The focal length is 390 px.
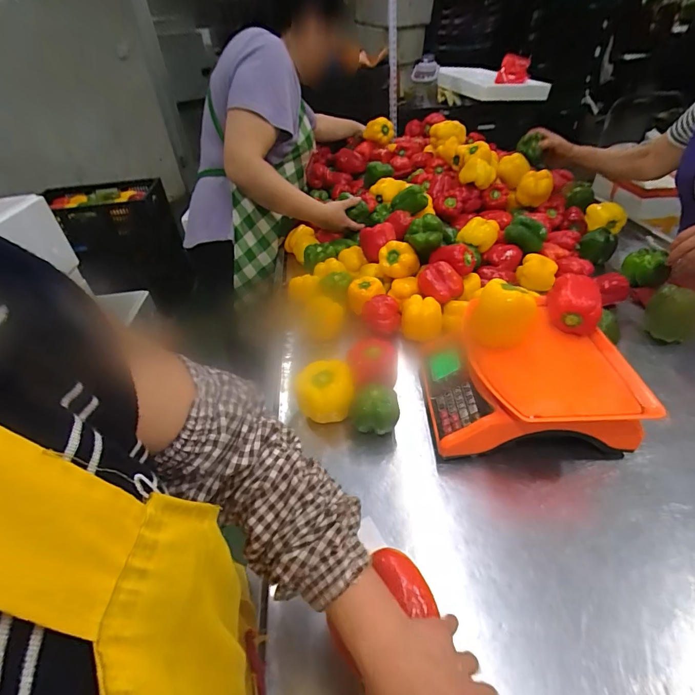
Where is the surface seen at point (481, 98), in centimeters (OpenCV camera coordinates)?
(69.1, -128.6, 203.0)

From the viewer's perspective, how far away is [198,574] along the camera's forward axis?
0.214 meters

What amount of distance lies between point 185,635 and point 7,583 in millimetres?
91

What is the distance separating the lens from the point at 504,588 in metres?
0.472

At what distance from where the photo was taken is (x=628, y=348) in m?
0.825

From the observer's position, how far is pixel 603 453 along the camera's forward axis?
0.605 meters

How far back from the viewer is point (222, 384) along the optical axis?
1.083ft

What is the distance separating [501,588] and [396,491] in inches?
6.66

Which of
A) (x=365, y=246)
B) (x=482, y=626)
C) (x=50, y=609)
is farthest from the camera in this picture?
(x=365, y=246)

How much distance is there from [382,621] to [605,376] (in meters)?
0.458

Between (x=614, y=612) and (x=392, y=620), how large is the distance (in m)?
0.311

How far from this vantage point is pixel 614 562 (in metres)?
0.485

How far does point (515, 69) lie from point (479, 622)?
2652 millimetres

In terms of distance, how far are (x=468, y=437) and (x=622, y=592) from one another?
0.240m

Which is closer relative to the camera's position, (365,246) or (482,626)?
(482,626)

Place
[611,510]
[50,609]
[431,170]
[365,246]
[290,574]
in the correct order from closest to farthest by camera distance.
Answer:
1. [50,609]
2. [290,574]
3. [611,510]
4. [365,246]
5. [431,170]

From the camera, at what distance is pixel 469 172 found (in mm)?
1206

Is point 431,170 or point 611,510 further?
point 431,170

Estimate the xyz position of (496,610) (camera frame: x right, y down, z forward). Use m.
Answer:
(0.171, 0.302, 0.451)

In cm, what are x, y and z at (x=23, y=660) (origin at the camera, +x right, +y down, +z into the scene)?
(-12.0, 11.6, 14.5)

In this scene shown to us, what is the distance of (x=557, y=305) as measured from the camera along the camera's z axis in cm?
64.3

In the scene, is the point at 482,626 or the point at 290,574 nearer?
the point at 290,574

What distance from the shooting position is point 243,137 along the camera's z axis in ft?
3.355
